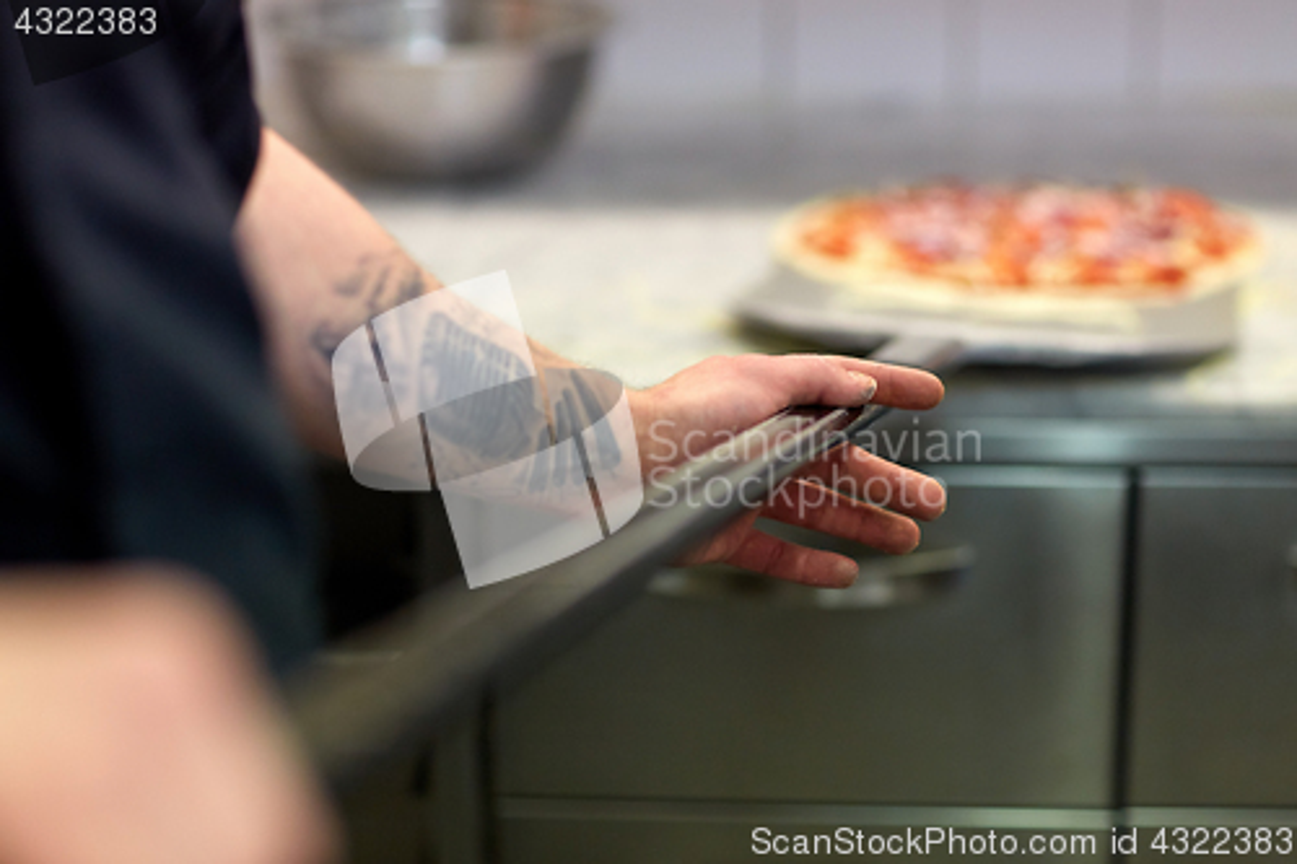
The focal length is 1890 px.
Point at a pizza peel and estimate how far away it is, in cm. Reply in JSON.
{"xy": [984, 333], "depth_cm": 113.6}
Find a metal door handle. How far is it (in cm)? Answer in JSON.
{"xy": [857, 598], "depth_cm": 105.8}
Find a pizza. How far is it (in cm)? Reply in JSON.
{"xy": [1020, 240], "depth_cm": 132.9}
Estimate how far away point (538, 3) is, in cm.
163.7
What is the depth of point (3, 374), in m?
0.74
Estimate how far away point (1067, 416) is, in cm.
108.8
